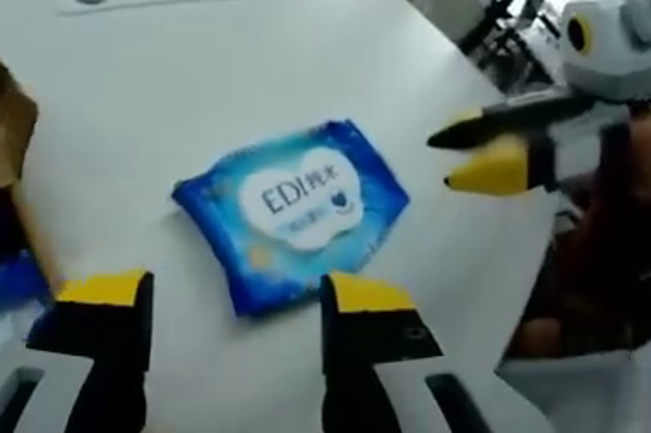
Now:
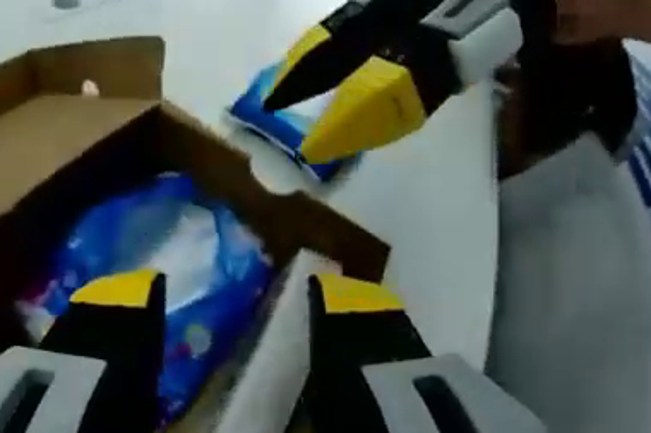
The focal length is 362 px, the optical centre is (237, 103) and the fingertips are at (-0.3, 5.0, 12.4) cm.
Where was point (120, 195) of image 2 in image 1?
out of view
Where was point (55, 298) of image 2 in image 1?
out of view
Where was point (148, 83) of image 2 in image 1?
[18, 155]
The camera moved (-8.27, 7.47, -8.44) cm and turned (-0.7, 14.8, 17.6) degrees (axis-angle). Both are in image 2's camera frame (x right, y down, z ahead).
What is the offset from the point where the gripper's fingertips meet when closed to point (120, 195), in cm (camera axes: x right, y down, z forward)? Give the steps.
Same point in image 1: out of view, so can't triangulate
Estimated depth ≈ 18.7 cm
Right of the camera ≈ -6.4 cm
Down from the camera ≈ 5.1 cm
Offset = (right, down, depth) − fingertips = (-6.4, 5.1, 18.7) − (-0.3, 5.0, 12.4) = (-6.1, 0.1, 6.3) cm
Between the fingers? no
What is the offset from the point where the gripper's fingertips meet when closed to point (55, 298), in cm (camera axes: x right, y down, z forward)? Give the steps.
Same point in image 1: out of view, so can't triangulate
Estimated depth ≈ 14.2 cm
Right of the camera ≈ -8.9 cm
Down from the camera ≈ 9.5 cm
Offset = (right, down, depth) − fingertips = (-8.9, 9.5, 14.2) − (-0.3, 5.0, 12.4) = (-8.6, 4.5, 1.8) cm
Between the fingers? no
